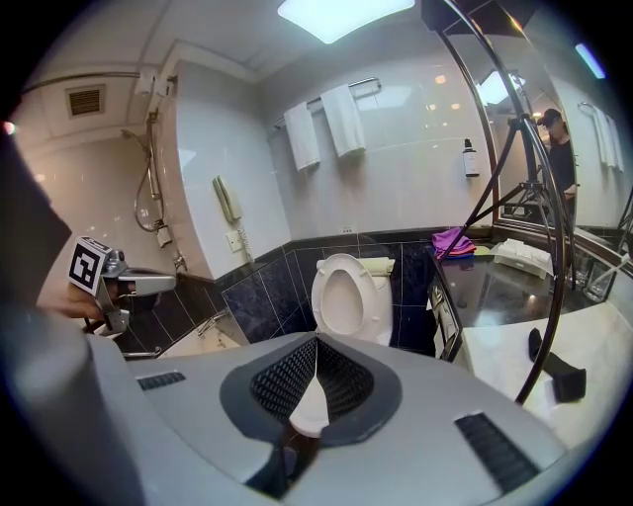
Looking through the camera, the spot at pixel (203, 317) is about 1.091 meters away.
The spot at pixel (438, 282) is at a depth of 0.449 meters.
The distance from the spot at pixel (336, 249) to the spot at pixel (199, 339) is 1.264 meters.
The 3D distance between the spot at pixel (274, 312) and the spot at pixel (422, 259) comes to 0.886 meters.
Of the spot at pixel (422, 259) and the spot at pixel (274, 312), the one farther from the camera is the spot at pixel (274, 312).
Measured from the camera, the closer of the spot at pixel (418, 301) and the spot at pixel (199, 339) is the spot at pixel (418, 301).
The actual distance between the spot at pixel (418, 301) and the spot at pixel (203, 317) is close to 1.669 meters.
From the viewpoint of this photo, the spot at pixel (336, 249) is 0.888 meters away.
